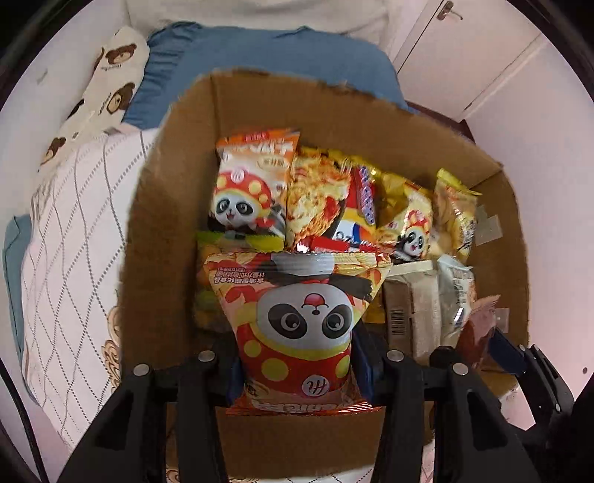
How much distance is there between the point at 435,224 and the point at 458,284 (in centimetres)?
6.8

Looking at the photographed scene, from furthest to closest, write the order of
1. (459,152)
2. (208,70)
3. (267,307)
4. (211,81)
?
(208,70), (459,152), (211,81), (267,307)

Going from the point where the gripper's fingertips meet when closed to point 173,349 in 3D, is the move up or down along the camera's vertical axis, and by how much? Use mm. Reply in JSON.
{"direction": "down", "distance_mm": 27}

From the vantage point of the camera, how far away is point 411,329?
0.175 metres

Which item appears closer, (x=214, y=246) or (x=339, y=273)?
(x=339, y=273)

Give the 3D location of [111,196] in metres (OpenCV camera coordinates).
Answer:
(-0.190, -0.057, 0.172)

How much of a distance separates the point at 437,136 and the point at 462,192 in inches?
3.01

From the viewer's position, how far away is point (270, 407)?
0.270ft

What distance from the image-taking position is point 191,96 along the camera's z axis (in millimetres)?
109

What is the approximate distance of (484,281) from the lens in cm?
19.9

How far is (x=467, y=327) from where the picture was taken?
0.115 metres

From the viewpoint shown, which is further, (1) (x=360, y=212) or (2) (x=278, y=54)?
(2) (x=278, y=54)

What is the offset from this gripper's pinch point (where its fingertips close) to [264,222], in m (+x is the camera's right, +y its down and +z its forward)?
(-0.025, -0.057, 0.034)

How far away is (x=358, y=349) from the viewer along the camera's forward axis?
84 millimetres

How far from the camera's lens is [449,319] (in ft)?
0.600

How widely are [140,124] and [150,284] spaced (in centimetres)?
83.8

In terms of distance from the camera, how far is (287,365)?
7.9 centimetres

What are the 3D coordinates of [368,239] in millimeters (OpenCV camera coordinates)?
(55, -10, 178)

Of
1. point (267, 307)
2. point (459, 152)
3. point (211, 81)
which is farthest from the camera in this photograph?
point (459, 152)

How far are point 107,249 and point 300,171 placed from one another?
0.196 meters

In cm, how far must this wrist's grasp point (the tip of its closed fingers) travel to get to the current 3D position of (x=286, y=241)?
5.8

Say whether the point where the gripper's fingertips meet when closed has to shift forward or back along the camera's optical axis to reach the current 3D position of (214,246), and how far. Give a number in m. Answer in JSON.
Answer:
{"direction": "forward", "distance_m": 0.034}

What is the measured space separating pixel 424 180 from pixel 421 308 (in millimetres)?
136

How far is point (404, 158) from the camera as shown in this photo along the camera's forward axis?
19.0 cm

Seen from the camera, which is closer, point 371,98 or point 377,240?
point 371,98

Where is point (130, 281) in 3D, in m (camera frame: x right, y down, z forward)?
(-0.077, 0.013, 0.085)

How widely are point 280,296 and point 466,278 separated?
216mm
